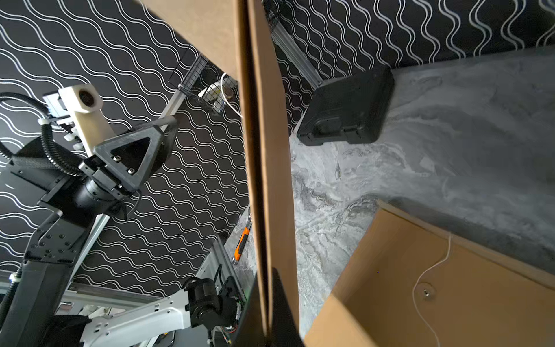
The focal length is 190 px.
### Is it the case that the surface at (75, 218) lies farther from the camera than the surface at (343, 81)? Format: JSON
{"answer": false}

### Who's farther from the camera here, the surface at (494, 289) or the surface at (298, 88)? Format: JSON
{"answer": "surface at (298, 88)"}

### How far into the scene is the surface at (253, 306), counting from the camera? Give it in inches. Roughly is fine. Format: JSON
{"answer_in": 3}

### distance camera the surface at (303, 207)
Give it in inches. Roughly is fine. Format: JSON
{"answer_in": 21}

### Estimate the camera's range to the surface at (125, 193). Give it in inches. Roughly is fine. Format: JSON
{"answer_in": 11}

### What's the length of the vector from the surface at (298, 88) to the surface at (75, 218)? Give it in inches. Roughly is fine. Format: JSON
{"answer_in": 31}

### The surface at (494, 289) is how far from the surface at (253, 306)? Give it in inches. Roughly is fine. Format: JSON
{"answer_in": 14}

